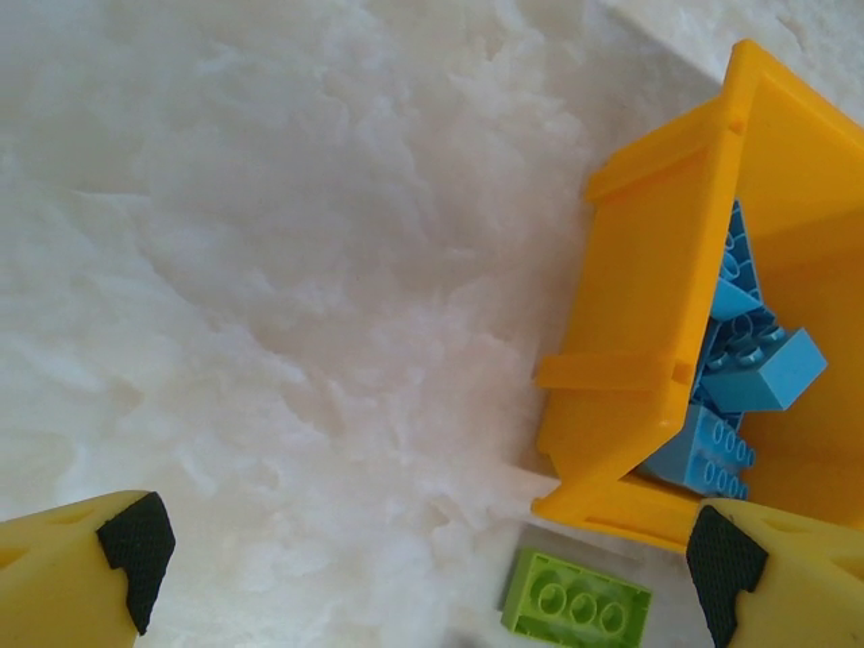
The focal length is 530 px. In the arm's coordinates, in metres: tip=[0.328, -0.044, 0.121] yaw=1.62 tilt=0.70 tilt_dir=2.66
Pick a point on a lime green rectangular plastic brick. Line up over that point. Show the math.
Lime green rectangular plastic brick: at (562, 604)
Where the gripper would land: (308, 458)
Gap right in the picture ≈ 0.100 m
Gap up in the picture ≈ -0.060 m
Picture right, in the arm's axes = (cos(yaw), sin(yaw)) = (cos(1.62), sin(1.62)) = (-0.049, 0.999)
Picture up, in the arm's axes = (-sin(yaw), cos(yaw)) = (-0.999, -0.049)
Move = gap right × picture right + gap up × picture up = 0.100 × (-0.049, 0.999) + (-0.060) × (-0.999, -0.049) = (0.055, 0.103) m
New position = tip + move = (0.328, -0.044) + (0.055, 0.103) = (0.383, 0.059) m
Length of the move = √(0.055² + 0.103²) = 0.117 m
Lined up already (within 0.02 m)? 0.117 ≥ 0.02, so no
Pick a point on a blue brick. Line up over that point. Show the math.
Blue brick: at (704, 459)
Where the gripper would land: (308, 458)
Gap right in the picture ≈ 0.142 m
Gap up in the picture ≈ -0.001 m
Picture right, in the arm's axes = (cos(yaw), sin(yaw)) = (cos(1.62), sin(1.62)) = (-0.049, 0.999)
Picture up, in the arm's axes = (-sin(yaw), cos(yaw)) = (-0.999, -0.049)
Move = gap right × picture right + gap up × picture up = 0.142 × (-0.049, 0.999) + (-0.001) × (-0.999, -0.049) = (-0.006, 0.142) m
New position = tip + move = (0.328, -0.044) + (-0.006, 0.142) = (0.322, 0.098) m
Length of the move = √((-0.006)² + 0.142²) = 0.142 m
Lined up already (within 0.02 m)? 0.142 ≥ 0.02, so no
